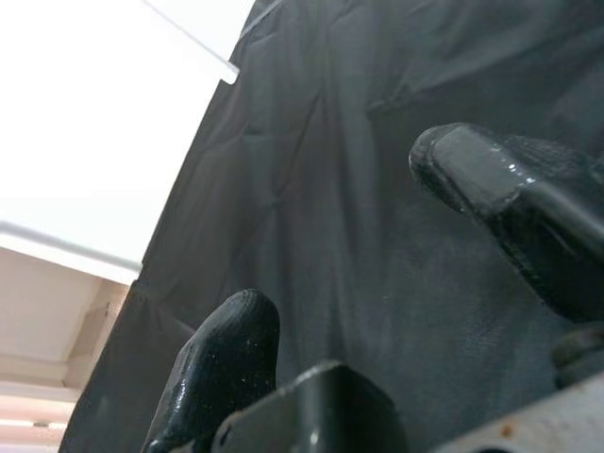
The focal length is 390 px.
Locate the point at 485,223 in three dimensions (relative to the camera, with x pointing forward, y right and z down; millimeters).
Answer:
(67, 31, 0)

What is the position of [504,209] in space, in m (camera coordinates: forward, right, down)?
(0.063, 0.033, -0.003)

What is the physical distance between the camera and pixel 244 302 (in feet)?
0.309

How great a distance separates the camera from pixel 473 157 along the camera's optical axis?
7.4 centimetres

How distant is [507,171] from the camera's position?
0.212 ft

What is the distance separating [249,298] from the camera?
3.86 inches

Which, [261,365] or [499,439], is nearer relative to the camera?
[499,439]

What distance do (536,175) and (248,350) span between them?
2.56 inches

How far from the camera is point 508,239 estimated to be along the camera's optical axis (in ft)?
0.211

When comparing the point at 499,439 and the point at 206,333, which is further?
the point at 206,333

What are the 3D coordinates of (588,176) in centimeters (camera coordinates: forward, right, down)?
(6.0, 4.4, -0.8)

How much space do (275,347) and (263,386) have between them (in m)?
0.011

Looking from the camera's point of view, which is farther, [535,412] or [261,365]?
[261,365]

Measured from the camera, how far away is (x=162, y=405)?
0.244ft

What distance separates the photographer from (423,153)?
3.61 inches

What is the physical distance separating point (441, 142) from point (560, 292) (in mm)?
39

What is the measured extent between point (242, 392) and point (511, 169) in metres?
0.066

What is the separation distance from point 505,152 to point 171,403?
77mm

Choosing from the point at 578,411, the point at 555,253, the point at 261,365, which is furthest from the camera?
the point at 261,365

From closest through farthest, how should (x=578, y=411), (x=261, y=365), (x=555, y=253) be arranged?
(x=578, y=411), (x=555, y=253), (x=261, y=365)

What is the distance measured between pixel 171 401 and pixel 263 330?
0.025 meters

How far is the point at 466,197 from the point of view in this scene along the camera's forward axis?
0.071 meters

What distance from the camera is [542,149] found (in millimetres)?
68
